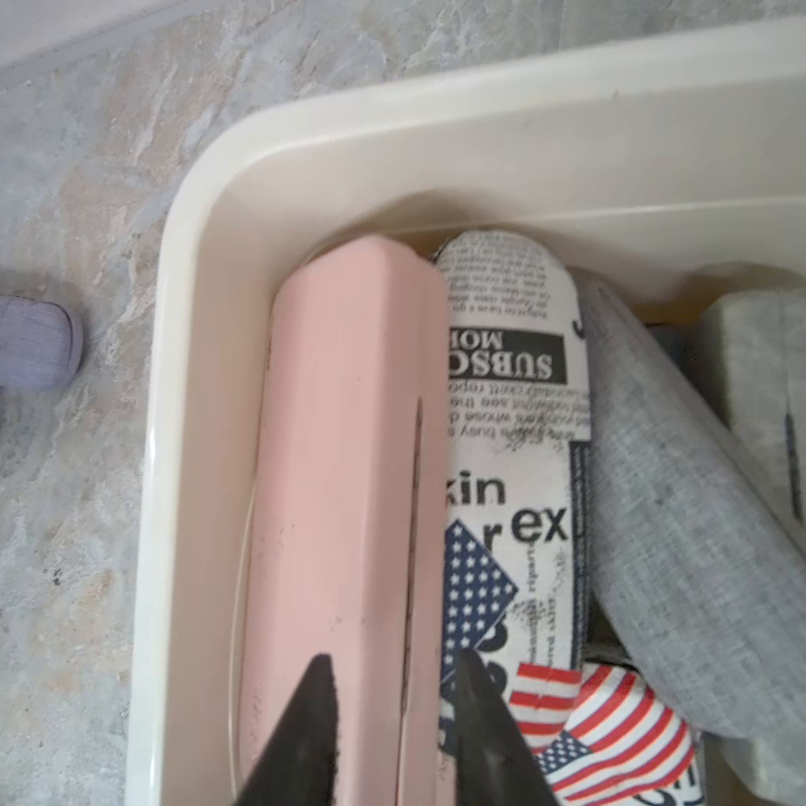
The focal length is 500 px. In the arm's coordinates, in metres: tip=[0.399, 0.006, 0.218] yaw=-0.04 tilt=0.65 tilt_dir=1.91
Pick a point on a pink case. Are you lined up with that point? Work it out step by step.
Pink case: at (347, 456)
Where the gripper would land if it went straight down: (433, 611)
Gap right in the picture ≈ -0.022 m
Gap up in the picture ≈ 0.039 m
Picture right, in the arm's axes = (cos(yaw), sin(yaw)) = (cos(-0.04), sin(-0.04)) = (0.999, -0.040)
Picture up, in the arm's axes = (-sin(yaw), cos(yaw)) = (0.040, 0.999)
Move = gap right * picture right + gap up * picture up = -0.022 * (0.999, -0.040) + 0.039 * (0.040, 0.999) = (-0.020, 0.040) m
Target = tip + move = (0.399, 0.006) + (-0.020, 0.040) = (0.379, 0.046) m
Length of the move = sqrt((-0.020)^2 + 0.040^2) = 0.045 m
Lined up (within 0.02 m)? 0.045 >= 0.02, so no
